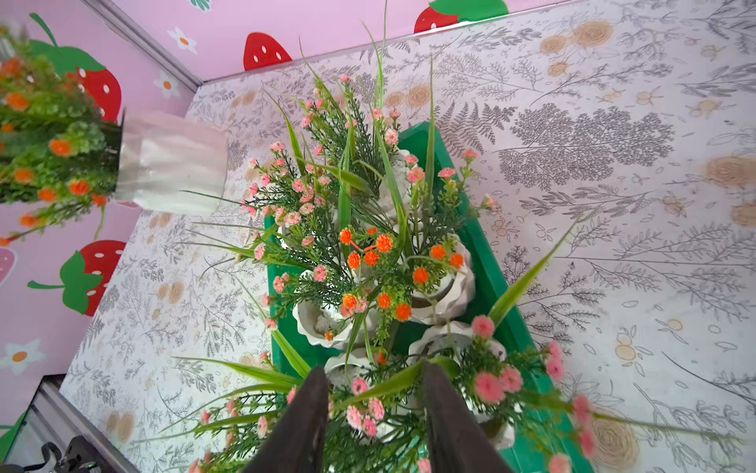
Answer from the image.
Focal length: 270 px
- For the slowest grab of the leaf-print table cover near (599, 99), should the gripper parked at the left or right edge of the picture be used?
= left
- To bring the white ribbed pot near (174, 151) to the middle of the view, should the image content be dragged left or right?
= right
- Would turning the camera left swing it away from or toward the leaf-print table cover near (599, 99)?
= away from
